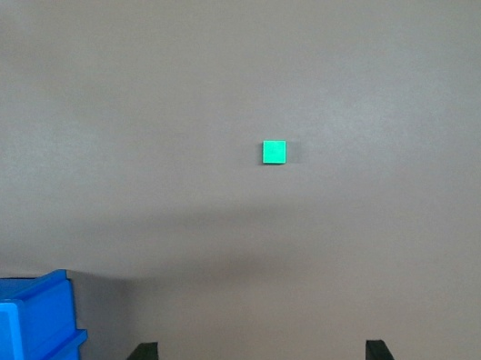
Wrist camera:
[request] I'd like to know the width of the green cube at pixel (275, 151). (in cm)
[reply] 3.9
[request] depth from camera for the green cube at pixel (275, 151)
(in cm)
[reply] 56.1
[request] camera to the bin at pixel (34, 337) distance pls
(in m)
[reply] 0.539
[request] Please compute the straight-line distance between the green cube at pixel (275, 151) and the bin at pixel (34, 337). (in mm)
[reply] 475
